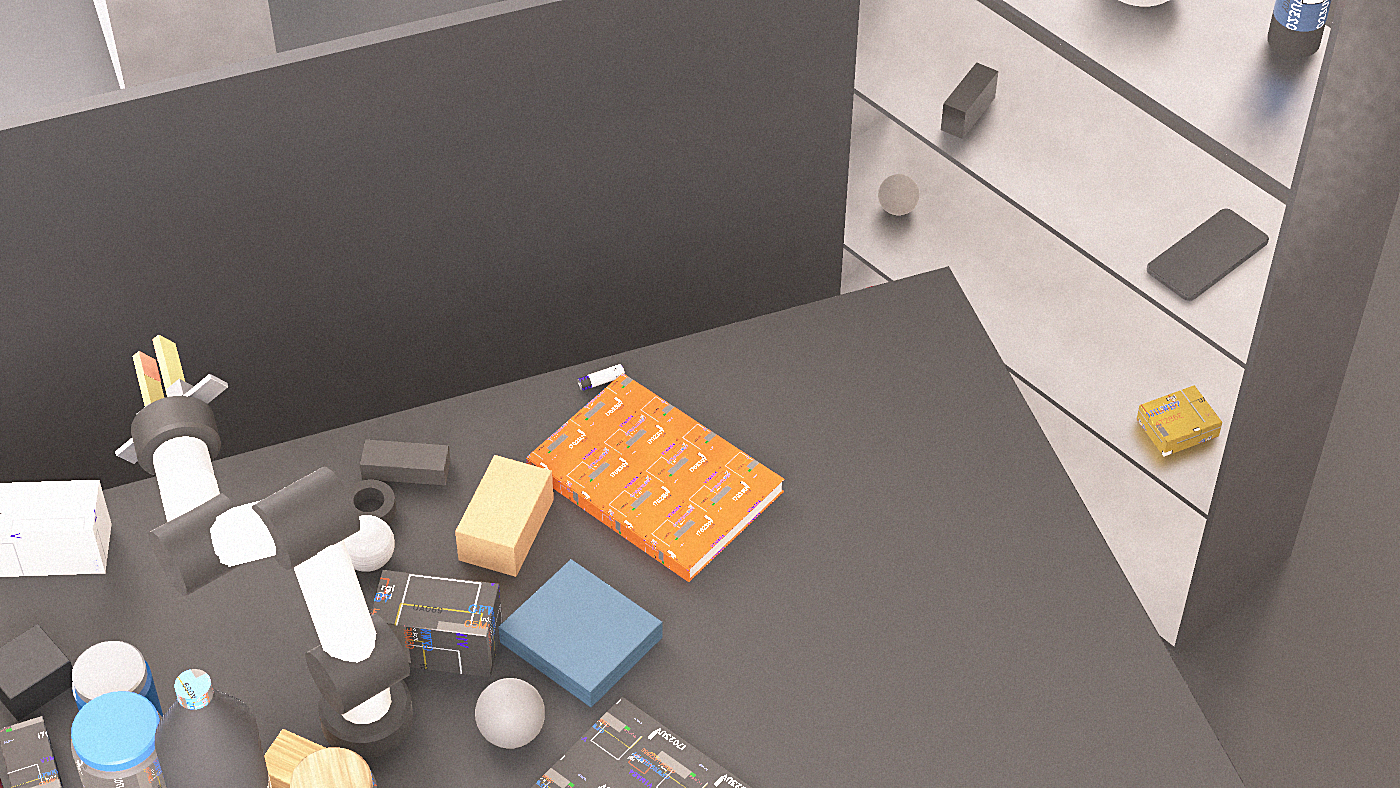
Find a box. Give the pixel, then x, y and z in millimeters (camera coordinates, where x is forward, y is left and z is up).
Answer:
(580, 632), at (2538, 117, -234)

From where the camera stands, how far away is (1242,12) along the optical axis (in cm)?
297.8

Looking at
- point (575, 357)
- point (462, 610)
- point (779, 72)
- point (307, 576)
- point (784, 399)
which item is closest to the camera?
point (307, 576)

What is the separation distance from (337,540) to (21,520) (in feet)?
1.382

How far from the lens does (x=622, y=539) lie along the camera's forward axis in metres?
2.648

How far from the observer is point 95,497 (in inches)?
101.79

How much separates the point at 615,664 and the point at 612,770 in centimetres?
11.1

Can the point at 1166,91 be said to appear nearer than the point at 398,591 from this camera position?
No

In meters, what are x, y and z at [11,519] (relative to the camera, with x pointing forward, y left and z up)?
(2.567, 0.684, -0.125)

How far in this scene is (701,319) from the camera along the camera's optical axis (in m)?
3.312

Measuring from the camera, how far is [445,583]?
252.3 centimetres

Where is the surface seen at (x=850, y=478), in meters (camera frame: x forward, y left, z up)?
(2.700, -0.157, -0.088)

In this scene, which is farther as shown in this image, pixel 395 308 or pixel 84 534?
pixel 395 308

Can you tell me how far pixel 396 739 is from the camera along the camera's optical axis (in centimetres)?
247.3

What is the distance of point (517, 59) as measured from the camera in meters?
2.870

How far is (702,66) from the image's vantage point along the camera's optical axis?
297.8 centimetres

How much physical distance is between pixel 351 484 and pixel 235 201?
1.293ft

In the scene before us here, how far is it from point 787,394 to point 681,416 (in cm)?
12.5
